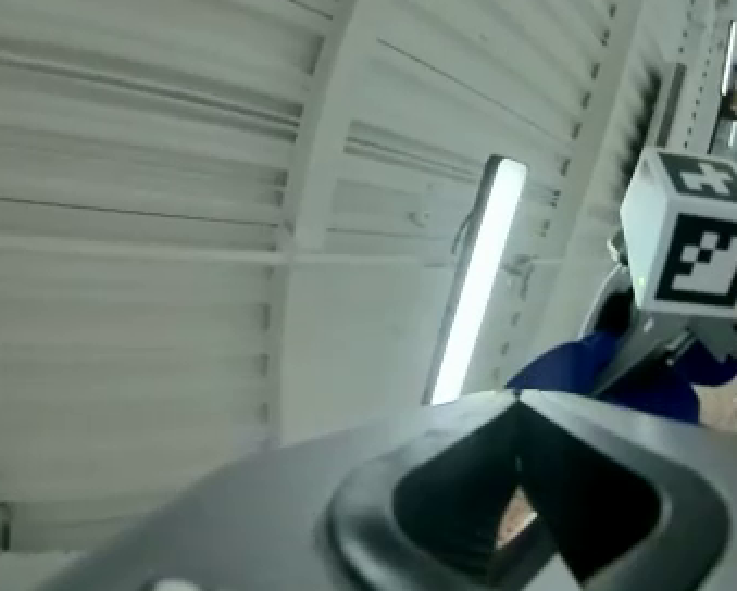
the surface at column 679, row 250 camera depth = 0.110 m
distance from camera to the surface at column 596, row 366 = 0.209 m
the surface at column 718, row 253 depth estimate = 0.098 m
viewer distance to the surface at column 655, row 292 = 0.126 m
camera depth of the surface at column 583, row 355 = 0.224 m
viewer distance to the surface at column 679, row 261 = 0.112 m
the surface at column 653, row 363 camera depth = 0.169 m
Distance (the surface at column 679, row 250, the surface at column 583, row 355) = 0.136 m
